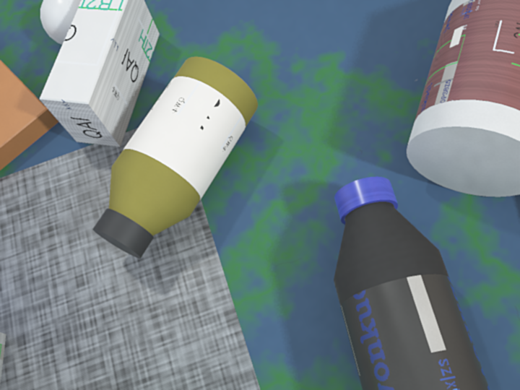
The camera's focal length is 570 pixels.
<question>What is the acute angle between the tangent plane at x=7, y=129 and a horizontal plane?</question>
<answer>0 deg</answer>
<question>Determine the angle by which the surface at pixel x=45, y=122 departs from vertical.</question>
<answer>0 deg</answer>
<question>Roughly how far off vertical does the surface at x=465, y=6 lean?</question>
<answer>43 deg</answer>
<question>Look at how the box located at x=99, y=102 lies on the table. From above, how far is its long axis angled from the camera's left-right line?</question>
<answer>78 deg</answer>
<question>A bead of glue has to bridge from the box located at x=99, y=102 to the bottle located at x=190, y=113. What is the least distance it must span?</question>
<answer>2.5 cm</answer>
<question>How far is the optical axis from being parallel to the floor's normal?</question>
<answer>26 deg</answer>
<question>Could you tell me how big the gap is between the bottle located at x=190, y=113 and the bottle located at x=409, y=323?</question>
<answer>6.8 cm</answer>
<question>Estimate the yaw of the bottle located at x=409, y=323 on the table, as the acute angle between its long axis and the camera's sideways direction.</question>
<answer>79 deg</answer>
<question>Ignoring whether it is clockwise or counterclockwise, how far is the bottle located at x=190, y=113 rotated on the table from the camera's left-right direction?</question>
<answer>61 deg</answer>
